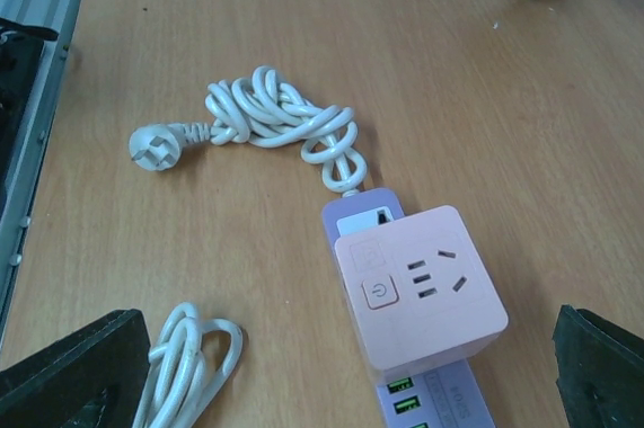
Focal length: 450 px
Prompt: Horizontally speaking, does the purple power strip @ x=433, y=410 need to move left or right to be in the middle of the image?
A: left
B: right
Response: A

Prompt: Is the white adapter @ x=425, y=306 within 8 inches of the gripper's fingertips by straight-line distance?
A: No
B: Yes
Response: B

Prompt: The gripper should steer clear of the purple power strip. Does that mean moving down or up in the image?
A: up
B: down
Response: A

